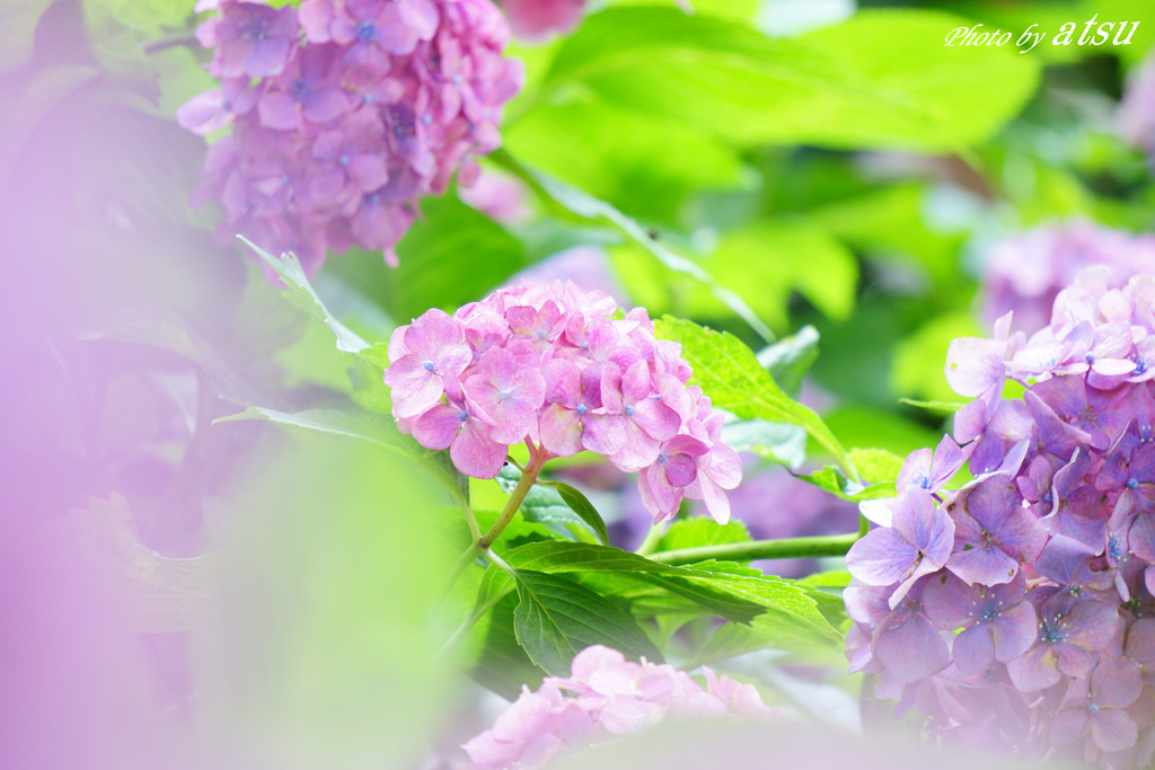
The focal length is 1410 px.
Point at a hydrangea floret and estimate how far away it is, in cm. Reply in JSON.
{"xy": [562, 392], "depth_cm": 43.9}
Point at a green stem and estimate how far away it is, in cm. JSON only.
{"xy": [763, 550], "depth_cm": 53.0}
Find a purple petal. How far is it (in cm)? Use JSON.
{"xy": [911, 647], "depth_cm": 45.5}
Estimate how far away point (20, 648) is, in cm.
36.6
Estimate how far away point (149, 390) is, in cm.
60.6
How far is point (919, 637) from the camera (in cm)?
45.6
